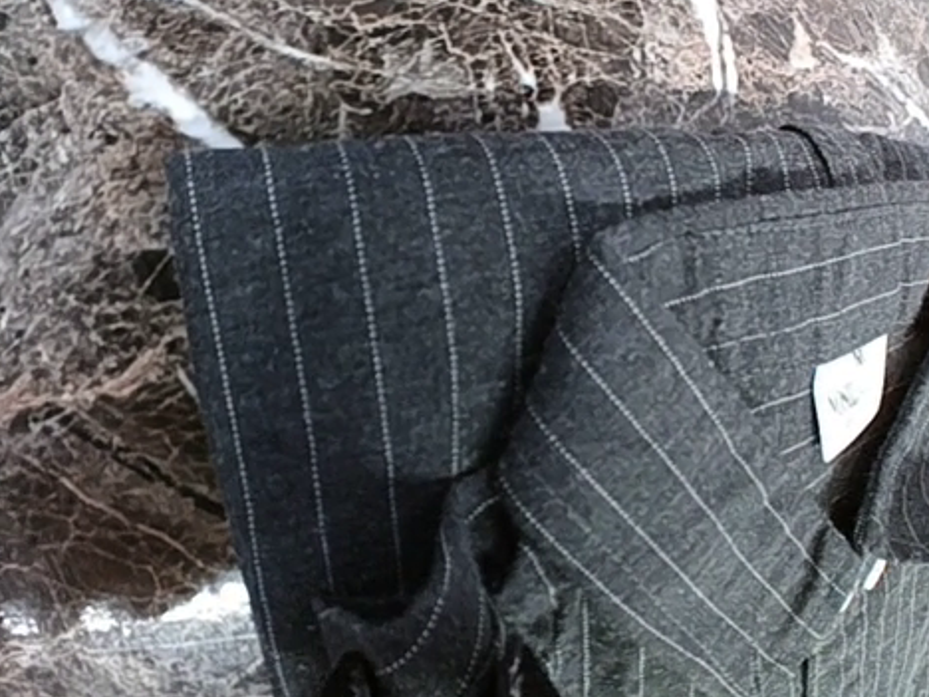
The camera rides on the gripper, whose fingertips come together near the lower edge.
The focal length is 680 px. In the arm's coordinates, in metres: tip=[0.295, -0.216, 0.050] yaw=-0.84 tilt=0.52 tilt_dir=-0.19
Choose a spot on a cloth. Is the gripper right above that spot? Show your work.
Cloth: pixel (507, 366)
Spot straight below the gripper: (358, 575)
Offset right in the picture ~ 0.019 m
Offset up in the picture ~ 0.044 m
Picture right, in the arm's axes = (cos(yaw), sin(yaw)) = (cos(-0.84), sin(-0.84)) = (0.667, -0.745)
Picture up, in the arm's axes = (-sin(yaw), cos(yaw)) = (0.745, 0.667)
Move = offset right * picture right + offset up * picture up = 0.019 * (0.667, -0.745) + 0.044 * (0.745, 0.667) = (0.045, 0.015) m
Target = tip + move = (0.295, -0.216) + (0.045, 0.015) = (0.340, -0.201) m
Length of the move = sqrt(0.045**2 + 0.015**2) = 0.047 m
Lined up (within 0.02 m)? 0.047 >= 0.02, so no
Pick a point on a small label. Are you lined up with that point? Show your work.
Small label: pixel (846, 382)
Spot straight below the gripper: (358, 575)
Offset right in the picture ~ 0.105 m
Offset up in the picture ~ 0.031 m
Picture right, in the arm's axes = (cos(yaw), sin(yaw)) = (cos(-0.84), sin(-0.84)) = (0.667, -0.745)
Picture up, in the arm's axes = (-sin(yaw), cos(yaw)) = (0.745, 0.667)
Move = offset right * picture right + offset up * picture up = 0.105 * (0.667, -0.745) + 0.031 * (0.745, 0.667) = (0.093, -0.058) m
Target = tip + move = (0.295, -0.216) + (0.093, -0.058) = (0.388, -0.274) m
Length of the move = sqrt(0.093**2 + (-0.058)**2) = 0.110 m
Lined up (within 0.02 m)? 0.110 >= 0.02, so no
